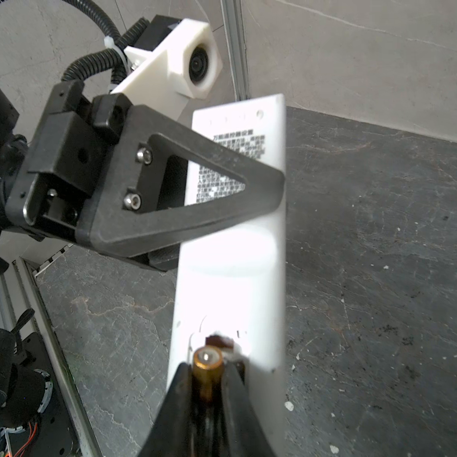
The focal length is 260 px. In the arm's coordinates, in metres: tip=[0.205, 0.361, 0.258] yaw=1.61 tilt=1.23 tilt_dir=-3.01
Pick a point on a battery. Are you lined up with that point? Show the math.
Battery: at (206, 362)
Going straight down, the gripper lands at: (205, 375)
Offset right in the image: about 0.004 m
Offset up in the image: about -0.001 m
Image right, in the arm's axes = (cos(yaw), sin(yaw)) = (cos(1.61), sin(1.61)) = (-0.039, 0.999)
Image up, in the arm's axes = (-sin(yaw), cos(yaw)) = (-0.999, -0.039)
Move = offset right * image right + offset up * image up = 0.004 * (-0.039, 0.999) + (-0.001) * (-0.999, -0.039) = (0.001, 0.004) m
Goal = tip + move = (0.205, 0.361) + (0.001, 0.004) = (0.206, 0.365) m
Length of the move = sqrt(0.001^2 + 0.004^2) = 0.004 m
Lined up (within 0.02 m)? 0.004 < 0.02, so yes
